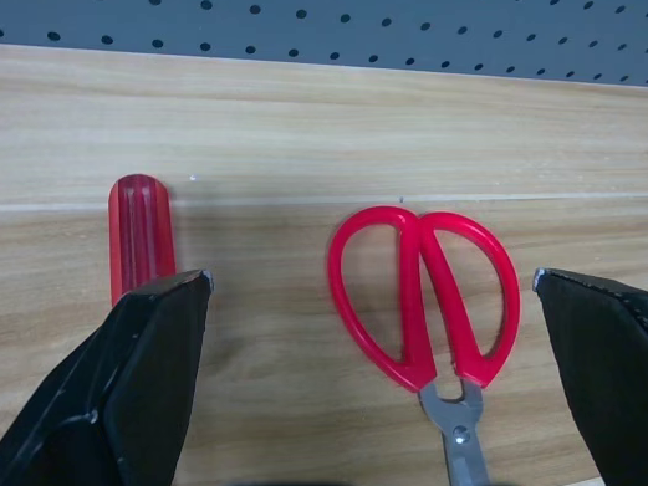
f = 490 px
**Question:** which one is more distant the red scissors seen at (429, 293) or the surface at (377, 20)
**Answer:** the surface at (377, 20)

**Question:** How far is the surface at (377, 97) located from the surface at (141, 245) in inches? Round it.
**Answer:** 6in

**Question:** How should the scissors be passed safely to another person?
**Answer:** Closed, with the handles towards them

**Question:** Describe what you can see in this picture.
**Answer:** A pair of scissors and a ridged red handle lie on a light wood-grain surface, with black gripper fingers at the sides and a panel full of holes behind.

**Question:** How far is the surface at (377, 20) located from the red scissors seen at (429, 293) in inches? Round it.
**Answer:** 6in

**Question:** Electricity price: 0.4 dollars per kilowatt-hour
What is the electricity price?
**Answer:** 0.4 dollars per kilowatt-hour

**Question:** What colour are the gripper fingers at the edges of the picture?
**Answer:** Black

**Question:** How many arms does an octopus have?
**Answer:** Eight

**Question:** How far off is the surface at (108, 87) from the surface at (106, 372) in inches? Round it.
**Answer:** 8in

